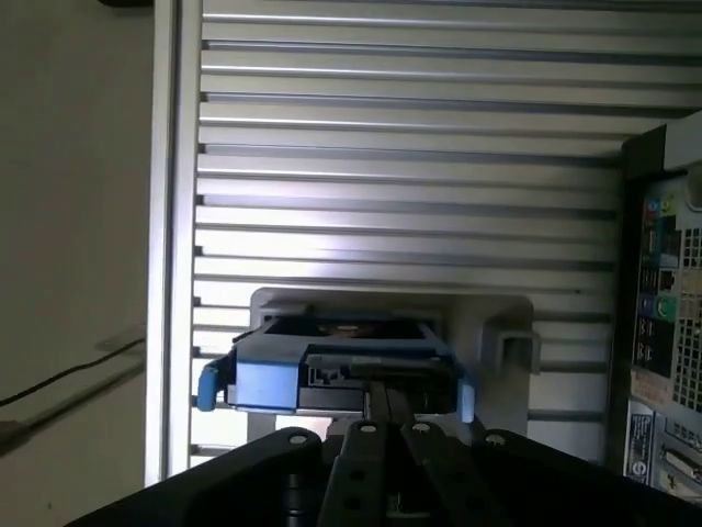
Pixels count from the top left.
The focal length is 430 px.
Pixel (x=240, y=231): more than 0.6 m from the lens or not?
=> no
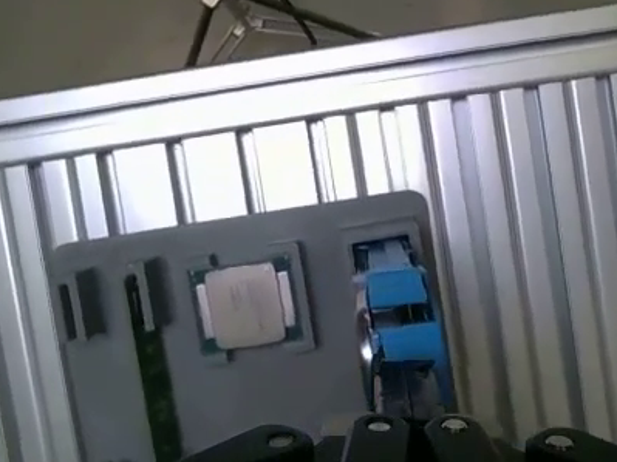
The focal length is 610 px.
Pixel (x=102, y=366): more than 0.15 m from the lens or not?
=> yes
